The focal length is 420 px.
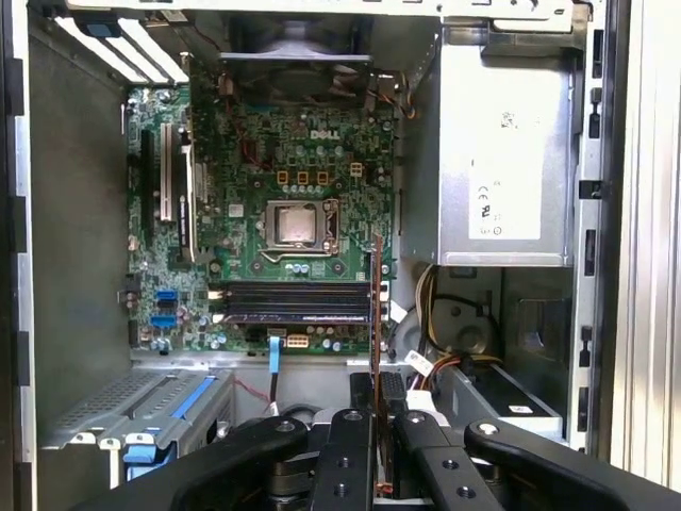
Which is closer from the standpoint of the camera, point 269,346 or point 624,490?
point 624,490

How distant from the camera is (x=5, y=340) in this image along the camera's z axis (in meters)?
0.235

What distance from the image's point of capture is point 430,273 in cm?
38.2

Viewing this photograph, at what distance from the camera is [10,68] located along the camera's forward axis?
0.756 ft

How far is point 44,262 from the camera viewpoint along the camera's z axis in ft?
0.912

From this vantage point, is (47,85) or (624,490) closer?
(624,490)

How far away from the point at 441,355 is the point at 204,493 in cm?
32.9

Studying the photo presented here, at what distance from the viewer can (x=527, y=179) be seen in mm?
248

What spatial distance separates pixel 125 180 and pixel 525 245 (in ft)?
1.118

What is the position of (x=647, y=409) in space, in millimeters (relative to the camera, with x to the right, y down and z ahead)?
(174, 85, 236)

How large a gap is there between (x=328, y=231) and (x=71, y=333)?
219 millimetres

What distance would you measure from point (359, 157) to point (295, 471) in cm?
32.1

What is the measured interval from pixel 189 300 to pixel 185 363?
0.208 feet

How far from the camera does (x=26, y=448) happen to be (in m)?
0.241

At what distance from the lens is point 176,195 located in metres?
0.380

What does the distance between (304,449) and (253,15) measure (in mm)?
226

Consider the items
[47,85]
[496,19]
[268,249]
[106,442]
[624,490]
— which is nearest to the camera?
[624,490]

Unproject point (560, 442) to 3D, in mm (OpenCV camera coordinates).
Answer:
(132, 110, 251)

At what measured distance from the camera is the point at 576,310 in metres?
0.243

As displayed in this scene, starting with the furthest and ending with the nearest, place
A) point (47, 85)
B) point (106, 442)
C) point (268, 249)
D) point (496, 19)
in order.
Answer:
point (268, 249), point (47, 85), point (106, 442), point (496, 19)

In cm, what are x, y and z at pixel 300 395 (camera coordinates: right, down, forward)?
(-4.0, 13.3, 41.4)

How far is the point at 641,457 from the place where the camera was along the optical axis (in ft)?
0.778
